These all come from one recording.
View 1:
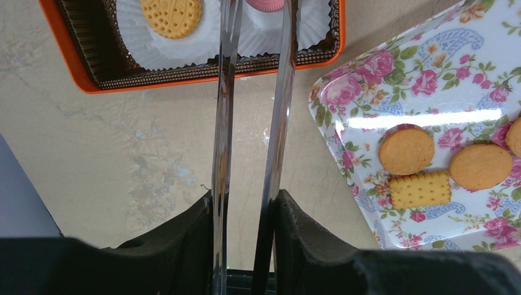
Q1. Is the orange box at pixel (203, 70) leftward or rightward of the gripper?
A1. Left, judging by the image.

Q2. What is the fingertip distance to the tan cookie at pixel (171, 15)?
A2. About 15.5 cm from the tan cookie at pixel (171, 15).

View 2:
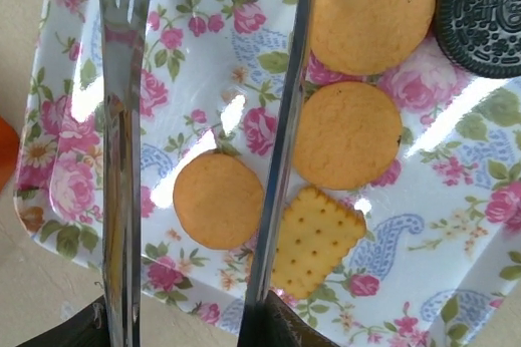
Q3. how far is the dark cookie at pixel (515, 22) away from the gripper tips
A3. 13.8 cm away.

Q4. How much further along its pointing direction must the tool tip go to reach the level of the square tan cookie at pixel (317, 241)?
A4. Around 3.7 cm forward.

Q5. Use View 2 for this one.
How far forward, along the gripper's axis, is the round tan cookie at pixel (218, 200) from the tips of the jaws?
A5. It's 5.3 cm.

